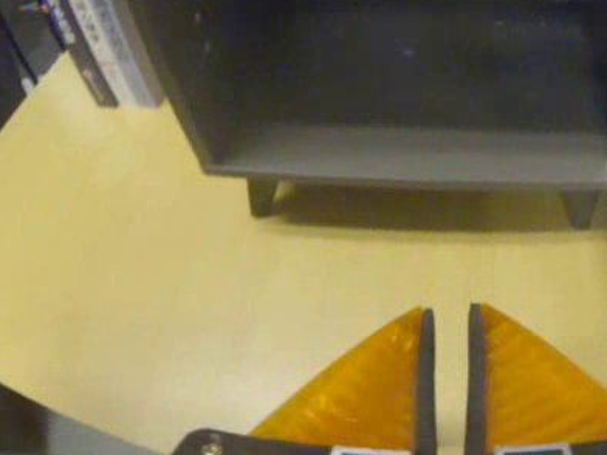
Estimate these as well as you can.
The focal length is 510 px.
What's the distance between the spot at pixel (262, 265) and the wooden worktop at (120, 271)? 15.6 centimetres
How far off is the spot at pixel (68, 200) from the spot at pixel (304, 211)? 29.5 centimetres
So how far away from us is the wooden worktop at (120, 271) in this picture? 50.6 centimetres
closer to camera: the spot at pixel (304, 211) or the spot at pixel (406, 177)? The spot at pixel (406, 177)
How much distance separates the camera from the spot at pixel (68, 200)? 57.2 centimetres
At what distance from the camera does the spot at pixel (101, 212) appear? 55.2 centimetres
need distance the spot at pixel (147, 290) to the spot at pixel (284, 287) 14.0 centimetres
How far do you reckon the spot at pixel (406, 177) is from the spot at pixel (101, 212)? 36.0 centimetres
